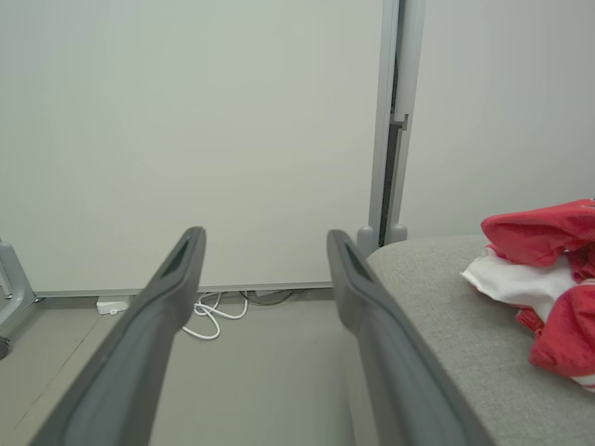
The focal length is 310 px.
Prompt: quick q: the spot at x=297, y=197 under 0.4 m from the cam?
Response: No.

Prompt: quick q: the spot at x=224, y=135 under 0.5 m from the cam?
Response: No.

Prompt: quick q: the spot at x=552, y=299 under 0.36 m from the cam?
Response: Yes.

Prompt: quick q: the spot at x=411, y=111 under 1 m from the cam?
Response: Yes.

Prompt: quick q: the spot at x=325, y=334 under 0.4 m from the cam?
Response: No.

